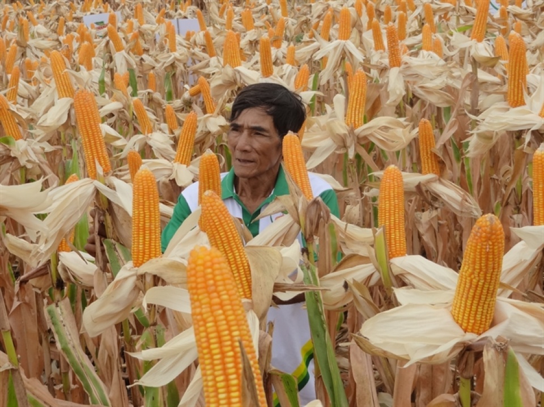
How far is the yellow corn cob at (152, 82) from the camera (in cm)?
708.0
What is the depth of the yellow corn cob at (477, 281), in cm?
150.6
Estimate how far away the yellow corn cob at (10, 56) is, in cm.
648.0
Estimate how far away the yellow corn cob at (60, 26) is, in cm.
1181.2
